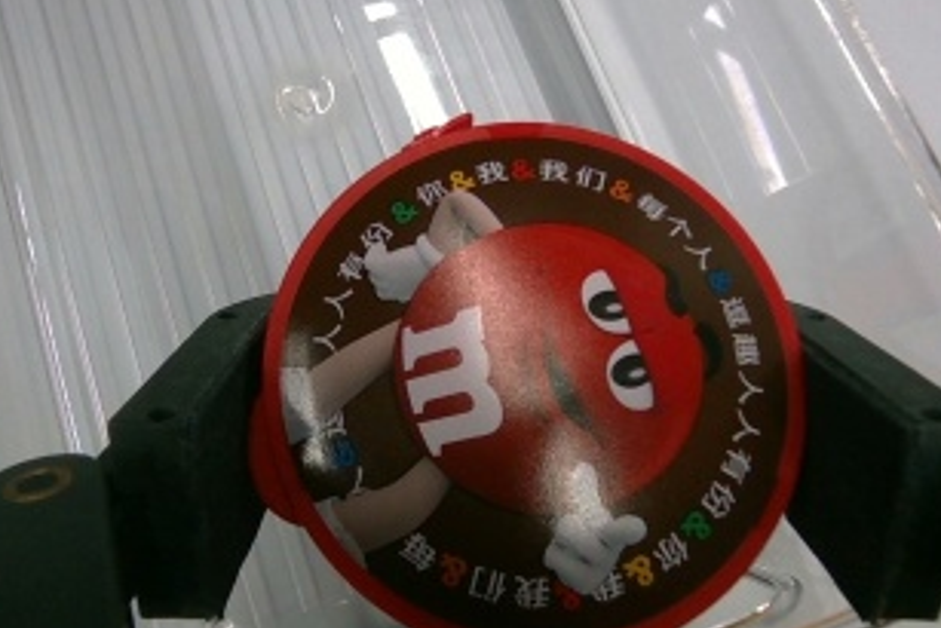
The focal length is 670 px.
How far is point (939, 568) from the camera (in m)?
0.067
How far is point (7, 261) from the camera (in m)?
0.158
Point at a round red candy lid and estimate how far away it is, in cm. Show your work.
Pixel: (528, 387)
Endpoints: (337, 201), (731, 582)
Span in pixels = √((731 - 337)² + (582 - 201)²) = 548 px
Real span ≈ 5.9 cm
Depth = focal length · real span / span in pixels = 670 · 5.9 / 548 = 7.2 cm
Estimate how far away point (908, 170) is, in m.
0.172
